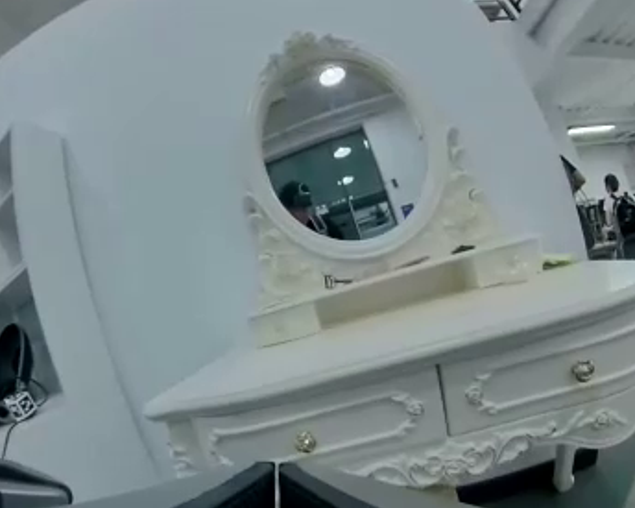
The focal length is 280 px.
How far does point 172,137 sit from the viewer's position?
2.793ft

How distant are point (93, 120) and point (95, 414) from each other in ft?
3.749

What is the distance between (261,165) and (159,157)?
0.372m

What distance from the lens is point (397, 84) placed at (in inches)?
29.92

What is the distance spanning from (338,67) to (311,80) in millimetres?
90

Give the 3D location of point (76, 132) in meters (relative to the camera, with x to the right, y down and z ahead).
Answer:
(-0.980, -0.577, 0.934)

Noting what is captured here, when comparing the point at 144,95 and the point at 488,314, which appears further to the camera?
the point at 144,95

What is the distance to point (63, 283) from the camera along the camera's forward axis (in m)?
0.767

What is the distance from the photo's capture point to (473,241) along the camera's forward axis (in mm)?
690

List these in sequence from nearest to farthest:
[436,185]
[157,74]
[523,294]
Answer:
[523,294]
[436,185]
[157,74]

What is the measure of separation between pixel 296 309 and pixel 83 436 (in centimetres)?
84.2

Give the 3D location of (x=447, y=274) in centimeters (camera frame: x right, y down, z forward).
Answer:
(30.5, 3.9, 63.5)

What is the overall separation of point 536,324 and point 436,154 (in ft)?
1.775

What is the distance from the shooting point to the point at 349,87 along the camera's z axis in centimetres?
80.6

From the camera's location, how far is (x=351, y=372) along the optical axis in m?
0.337

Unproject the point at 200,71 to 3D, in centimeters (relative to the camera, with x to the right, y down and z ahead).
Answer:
(-36.7, -62.9, 84.6)

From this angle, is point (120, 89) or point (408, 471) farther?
point (120, 89)

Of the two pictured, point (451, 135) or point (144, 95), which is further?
point (144, 95)

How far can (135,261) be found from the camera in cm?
84.9

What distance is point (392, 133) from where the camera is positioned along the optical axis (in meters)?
0.783

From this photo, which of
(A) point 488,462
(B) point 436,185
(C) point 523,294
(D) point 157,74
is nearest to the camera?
(A) point 488,462

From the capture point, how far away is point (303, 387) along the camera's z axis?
33.5 centimetres

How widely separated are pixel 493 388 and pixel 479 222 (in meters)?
0.487
